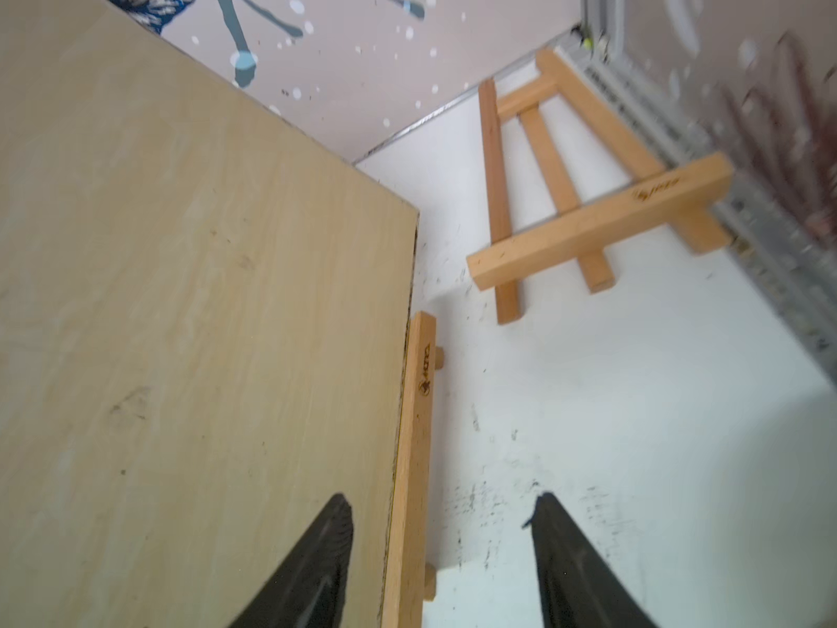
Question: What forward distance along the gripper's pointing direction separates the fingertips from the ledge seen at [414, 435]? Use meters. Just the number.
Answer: 0.119

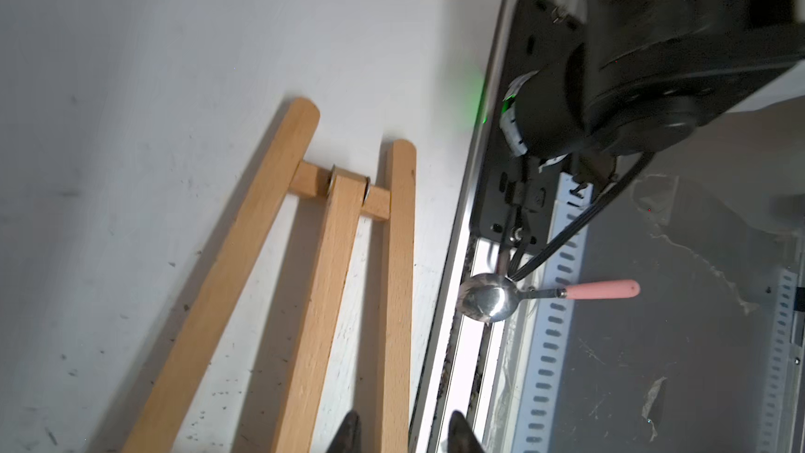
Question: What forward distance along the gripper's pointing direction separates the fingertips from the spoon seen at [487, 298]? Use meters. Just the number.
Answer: 0.143

